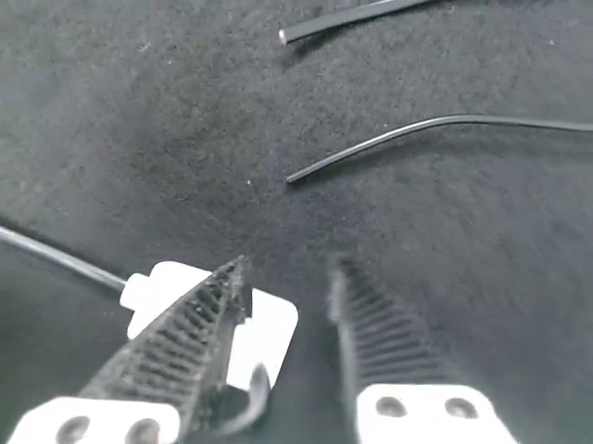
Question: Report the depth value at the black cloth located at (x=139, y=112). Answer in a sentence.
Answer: The camera is 15.3 centimetres from the black cloth located at (x=139, y=112).

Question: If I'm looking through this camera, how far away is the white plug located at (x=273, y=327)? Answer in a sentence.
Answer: It's about 14.7 centimetres away.

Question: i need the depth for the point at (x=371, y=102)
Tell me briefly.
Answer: Somewhere near 15.6 centimetres.

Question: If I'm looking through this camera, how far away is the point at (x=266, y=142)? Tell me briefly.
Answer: About 15.4 centimetres from the camera.

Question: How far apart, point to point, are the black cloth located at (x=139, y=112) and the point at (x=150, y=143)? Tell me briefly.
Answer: Around 1.2 centimetres, point to point.

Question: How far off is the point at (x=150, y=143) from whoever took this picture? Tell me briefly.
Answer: 15.3 centimetres or so.

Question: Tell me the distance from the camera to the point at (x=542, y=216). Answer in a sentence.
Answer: Its depth is about 15.5 centimetres.

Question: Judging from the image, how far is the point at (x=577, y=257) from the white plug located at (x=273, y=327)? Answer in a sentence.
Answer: I'd say 11.4 centimetres.

